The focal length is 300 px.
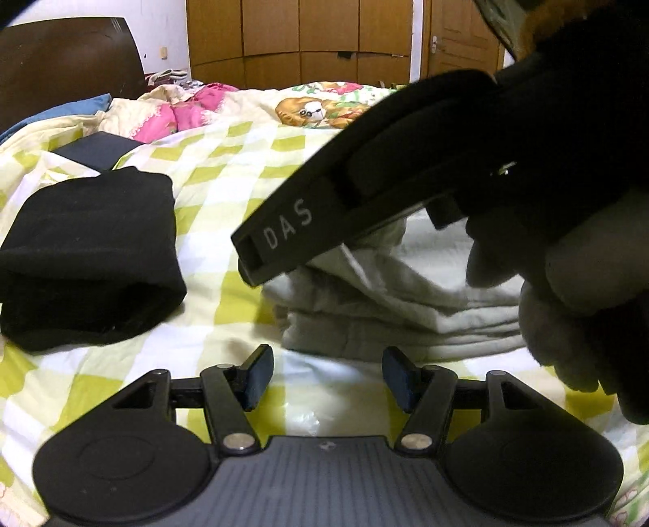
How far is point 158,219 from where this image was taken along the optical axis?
0.829 ft

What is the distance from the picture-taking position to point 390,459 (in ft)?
0.178

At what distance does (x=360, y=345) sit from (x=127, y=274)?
165 mm

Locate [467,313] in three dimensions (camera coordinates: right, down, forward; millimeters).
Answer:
(86, 19, 171)

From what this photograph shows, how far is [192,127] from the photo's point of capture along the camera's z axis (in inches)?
23.73

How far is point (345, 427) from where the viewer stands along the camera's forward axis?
0.142m

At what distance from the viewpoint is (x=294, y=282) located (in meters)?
0.169

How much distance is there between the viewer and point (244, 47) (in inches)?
64.68

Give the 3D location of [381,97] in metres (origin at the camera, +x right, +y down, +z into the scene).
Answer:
(0.190, -0.650, 0.912)

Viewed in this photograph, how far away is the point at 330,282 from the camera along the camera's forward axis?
16.7cm

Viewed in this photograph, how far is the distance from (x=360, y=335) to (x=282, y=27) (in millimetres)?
2318

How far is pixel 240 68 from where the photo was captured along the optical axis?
69.08 inches

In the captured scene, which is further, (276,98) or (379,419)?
(276,98)

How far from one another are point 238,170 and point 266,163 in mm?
46

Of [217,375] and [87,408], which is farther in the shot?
[87,408]

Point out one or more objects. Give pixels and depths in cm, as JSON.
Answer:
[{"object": "checked sheet", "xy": [227, 170], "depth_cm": 37.6}, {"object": "pants", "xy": [398, 308], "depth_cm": 15.5}, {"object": "black garment", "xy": [93, 251], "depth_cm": 17.8}, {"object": "wooden wardrobe", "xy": [304, 41], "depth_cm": 164.7}]

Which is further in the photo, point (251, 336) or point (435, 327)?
point (251, 336)

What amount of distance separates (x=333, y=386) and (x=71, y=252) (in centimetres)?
21.1
